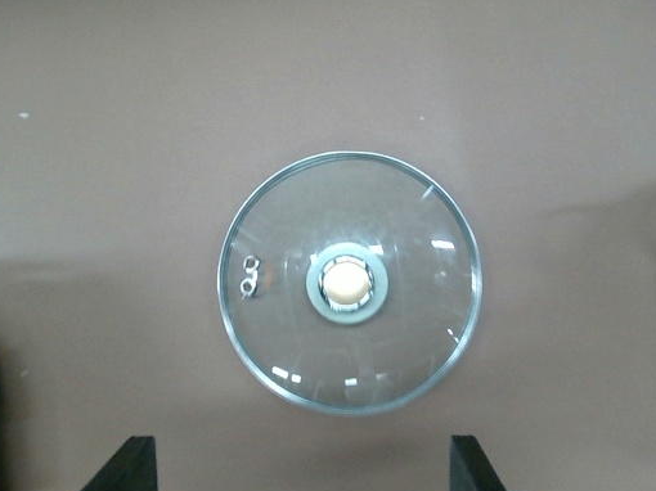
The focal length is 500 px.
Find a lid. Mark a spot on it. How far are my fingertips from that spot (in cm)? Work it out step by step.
Where the fingertips would meet: pixel (304, 447), depth ≈ 16.4 cm
Lid: pixel (350, 266), depth ≈ 44.1 cm
Forward = object depth - fingertip depth = 44.1 - 16.4 = 27.7 cm
Right of the fingertips ≈ 2.3 cm
Down from the fingertips ≈ -5.5 cm
Distance = √(forward² + right² + down²) = √(27.7² + 2.3² + (-5.5)²) = 28.3 cm
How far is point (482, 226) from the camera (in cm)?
46.0
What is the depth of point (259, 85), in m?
0.47
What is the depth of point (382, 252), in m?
0.46
